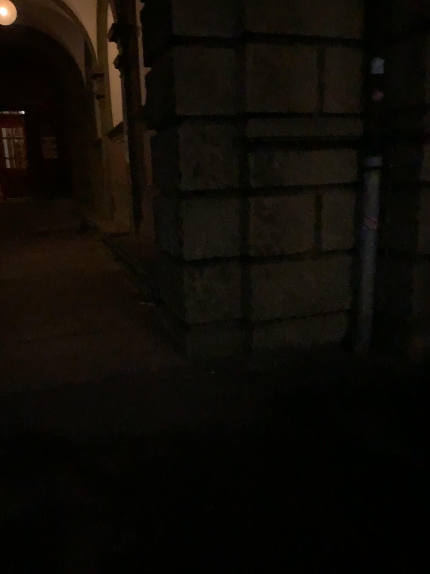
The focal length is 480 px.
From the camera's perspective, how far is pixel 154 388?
331cm

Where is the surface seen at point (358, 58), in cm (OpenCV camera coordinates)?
(104, -161, 346)

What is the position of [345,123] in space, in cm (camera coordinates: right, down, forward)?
(97, -117, 356)

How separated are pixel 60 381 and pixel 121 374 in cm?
43

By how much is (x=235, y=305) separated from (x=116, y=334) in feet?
4.15

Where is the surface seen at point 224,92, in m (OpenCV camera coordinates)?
(0.07, -1.33, 3.38)

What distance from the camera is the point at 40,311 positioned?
4875 millimetres

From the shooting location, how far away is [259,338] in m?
3.76

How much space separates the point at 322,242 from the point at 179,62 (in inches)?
65.5

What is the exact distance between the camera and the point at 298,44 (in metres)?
3.32

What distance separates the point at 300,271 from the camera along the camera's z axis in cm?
371

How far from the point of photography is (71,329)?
14.5 feet

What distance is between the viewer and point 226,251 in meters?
3.61

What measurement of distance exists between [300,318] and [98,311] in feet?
7.14

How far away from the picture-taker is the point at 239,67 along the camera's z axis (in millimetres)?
3307

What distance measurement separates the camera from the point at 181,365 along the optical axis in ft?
11.9
